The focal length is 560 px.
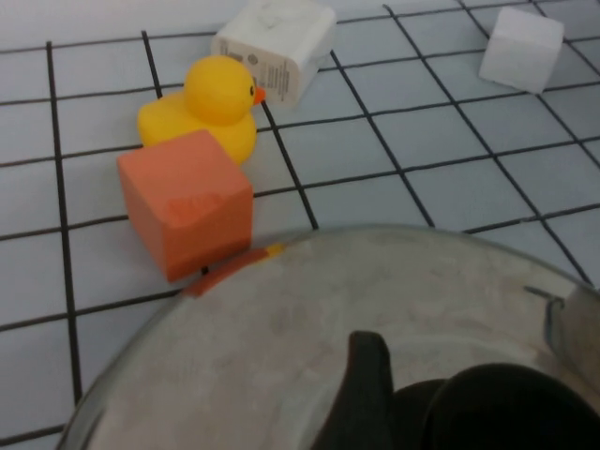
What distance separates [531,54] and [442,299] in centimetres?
18.5

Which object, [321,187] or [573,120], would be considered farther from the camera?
[573,120]

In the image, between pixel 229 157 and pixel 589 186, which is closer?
pixel 229 157

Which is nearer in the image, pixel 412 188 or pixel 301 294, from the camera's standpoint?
pixel 301 294

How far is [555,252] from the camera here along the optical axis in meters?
0.266

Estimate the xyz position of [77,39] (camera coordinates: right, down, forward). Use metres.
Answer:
(-0.133, -0.117, 0.347)

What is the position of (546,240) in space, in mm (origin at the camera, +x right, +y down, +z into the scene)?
(118, 4, 271)

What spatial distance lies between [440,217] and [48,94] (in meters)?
0.222

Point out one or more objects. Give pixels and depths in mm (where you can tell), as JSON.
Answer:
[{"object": "black knob", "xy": [511, 408]}, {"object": "dome", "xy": [280, 318], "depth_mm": 224}]

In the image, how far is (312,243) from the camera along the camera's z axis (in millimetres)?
252

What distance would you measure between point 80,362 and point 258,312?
0.068 meters

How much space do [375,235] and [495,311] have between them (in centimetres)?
6.1

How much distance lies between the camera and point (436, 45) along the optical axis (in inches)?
15.12

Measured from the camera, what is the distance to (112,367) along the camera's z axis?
20.7cm

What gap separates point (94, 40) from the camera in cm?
35.1

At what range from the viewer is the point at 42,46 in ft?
1.127

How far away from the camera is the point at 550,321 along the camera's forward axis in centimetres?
23.7

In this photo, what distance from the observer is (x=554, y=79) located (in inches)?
14.51
